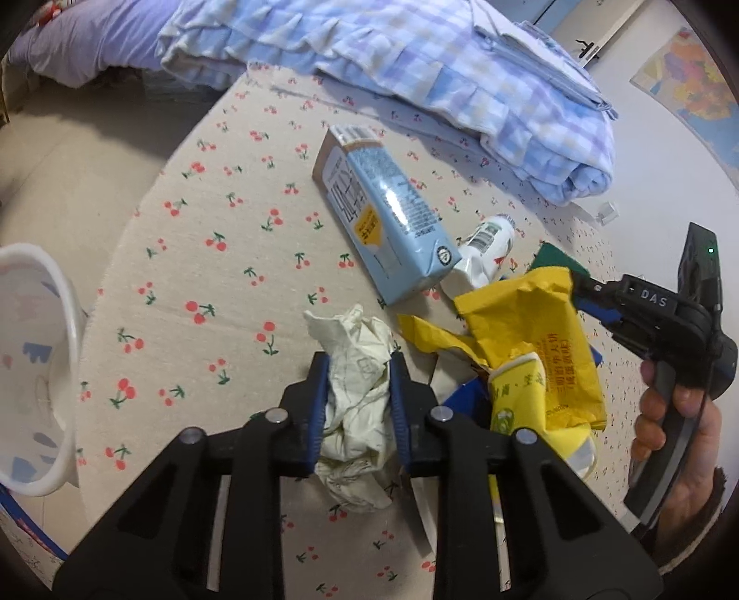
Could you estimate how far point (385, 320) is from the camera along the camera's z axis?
18.2cm

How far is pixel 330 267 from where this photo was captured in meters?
0.182

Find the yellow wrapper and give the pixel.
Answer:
(531, 333)

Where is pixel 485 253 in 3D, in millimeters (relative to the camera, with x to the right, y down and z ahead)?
(95, -28, 196)

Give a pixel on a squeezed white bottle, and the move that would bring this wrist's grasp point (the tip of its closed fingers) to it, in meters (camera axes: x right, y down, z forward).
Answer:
[485,249], offset (0.096, -0.065, 0.067)

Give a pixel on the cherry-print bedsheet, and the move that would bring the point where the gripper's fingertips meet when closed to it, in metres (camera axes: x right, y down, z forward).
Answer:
(222,222), offset (-0.087, -0.079, 0.034)

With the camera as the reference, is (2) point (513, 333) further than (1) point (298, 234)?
No

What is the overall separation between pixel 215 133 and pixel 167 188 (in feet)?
0.230

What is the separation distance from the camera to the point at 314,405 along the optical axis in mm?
85

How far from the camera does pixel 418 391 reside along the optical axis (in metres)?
0.093

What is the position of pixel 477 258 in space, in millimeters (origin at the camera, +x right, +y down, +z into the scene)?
(85, -23, 190)

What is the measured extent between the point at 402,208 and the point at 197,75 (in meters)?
0.460

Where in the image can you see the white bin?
(42,369)

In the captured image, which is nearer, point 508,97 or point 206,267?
point 206,267

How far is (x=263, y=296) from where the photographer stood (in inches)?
6.21

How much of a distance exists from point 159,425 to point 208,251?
104mm

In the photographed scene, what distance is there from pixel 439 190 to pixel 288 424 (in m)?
0.254

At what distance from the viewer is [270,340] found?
15.0 centimetres

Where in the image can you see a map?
(688, 88)

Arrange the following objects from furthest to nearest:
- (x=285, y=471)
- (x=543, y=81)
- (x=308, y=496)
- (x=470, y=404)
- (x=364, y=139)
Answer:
(x=543, y=81), (x=364, y=139), (x=470, y=404), (x=308, y=496), (x=285, y=471)

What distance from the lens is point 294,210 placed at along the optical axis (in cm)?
18.9

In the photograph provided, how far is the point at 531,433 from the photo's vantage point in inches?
2.53

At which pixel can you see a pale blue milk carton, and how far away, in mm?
[384,217], 156 mm
